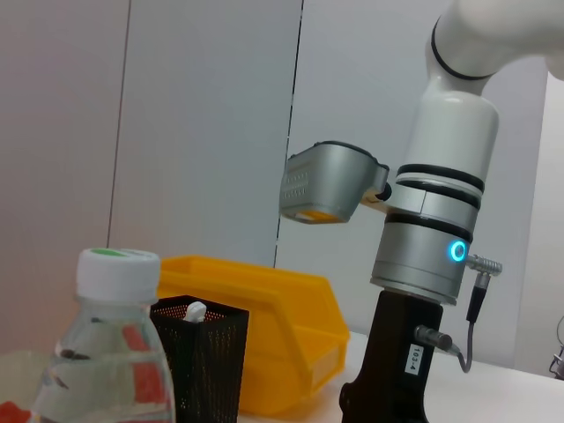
Q: need width of the bottle cap at pixel [110, 275]
Use inches. Return JSON.
A: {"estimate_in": 0.9}
Q: Sanity check: how long is the bottle cap at pixel [110, 275] really, in inches? Return JSON.
A: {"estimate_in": 1.3}
Q: Which is the closer of the two, the yellow bin or the pen holder? Return JSON.
A: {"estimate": "pen holder"}
